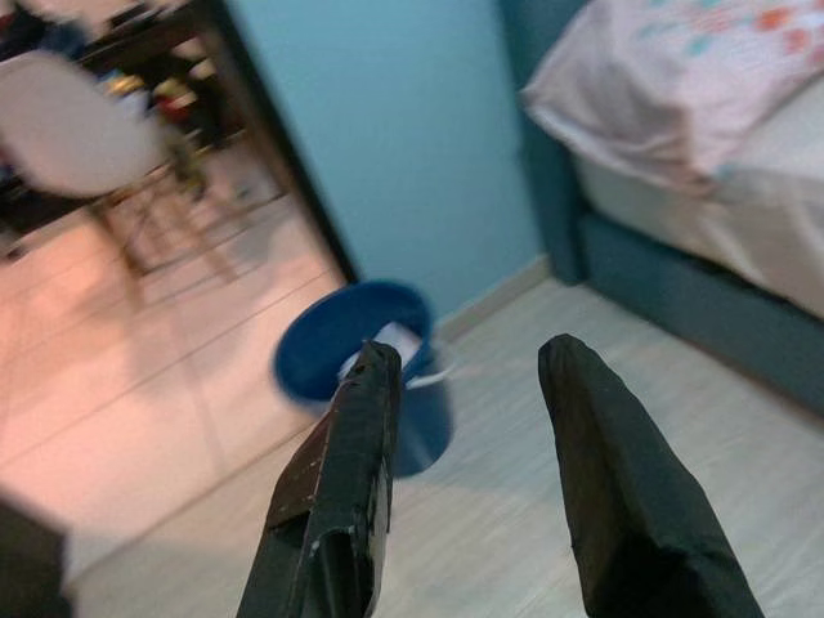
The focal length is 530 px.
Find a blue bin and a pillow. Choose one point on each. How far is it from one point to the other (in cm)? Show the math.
Blue bin: pixel (330, 331), depth ≈ 104.2 cm
Pillow: pixel (653, 89), depth ≈ 71.7 cm
Difference in the image plane ≈ 60.3 cm
Depth difference = 104.2 − 71.7 = 32.5 cm
Total distance = √(difference in the image plane² + depth difference²) = √(60.3² + 32.5²) = 68.5 cm
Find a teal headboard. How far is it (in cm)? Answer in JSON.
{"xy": [533, 22], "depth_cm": 87.0}
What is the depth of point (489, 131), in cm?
100.4
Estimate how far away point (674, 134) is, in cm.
70.7
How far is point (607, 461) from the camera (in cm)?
7.1
